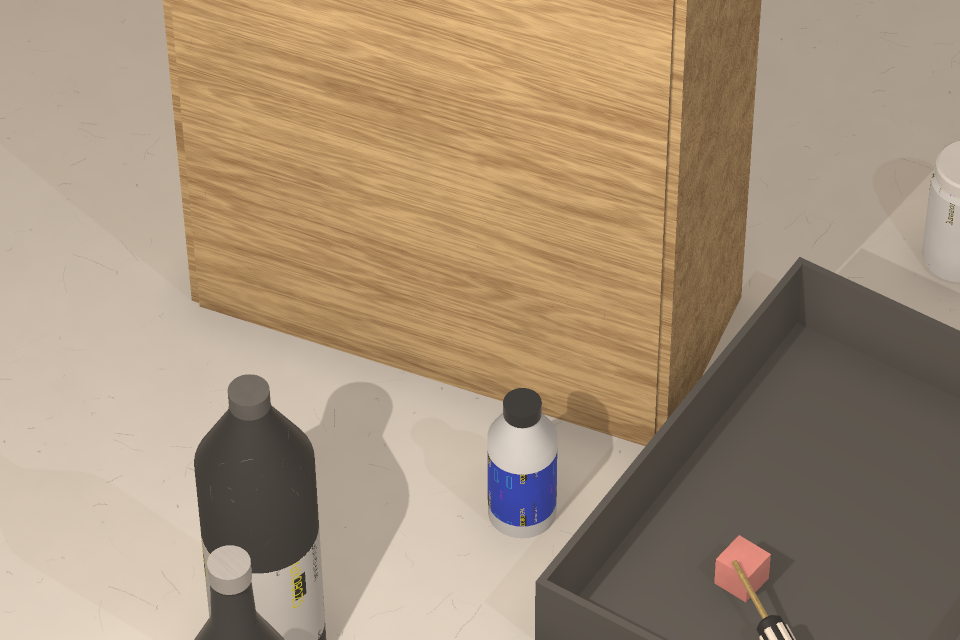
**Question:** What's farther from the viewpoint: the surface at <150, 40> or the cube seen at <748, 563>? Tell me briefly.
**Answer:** the surface at <150, 40>

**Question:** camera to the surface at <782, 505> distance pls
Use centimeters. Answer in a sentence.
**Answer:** The surface at <782, 505> sits about 297 centimeters away.

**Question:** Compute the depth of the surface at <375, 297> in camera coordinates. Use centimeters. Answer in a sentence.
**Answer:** It's about 302 centimeters away.

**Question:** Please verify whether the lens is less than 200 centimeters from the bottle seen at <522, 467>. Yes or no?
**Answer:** no

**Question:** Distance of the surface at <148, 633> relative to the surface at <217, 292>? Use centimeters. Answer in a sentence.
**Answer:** My estimate is 34 centimeters.

